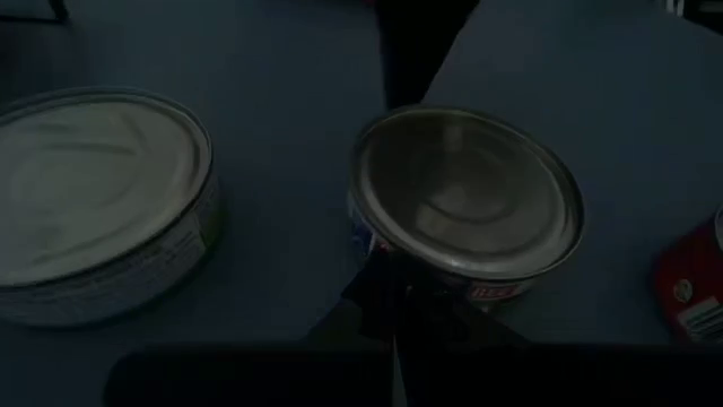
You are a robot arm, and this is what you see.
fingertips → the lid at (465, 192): 42 millimeters
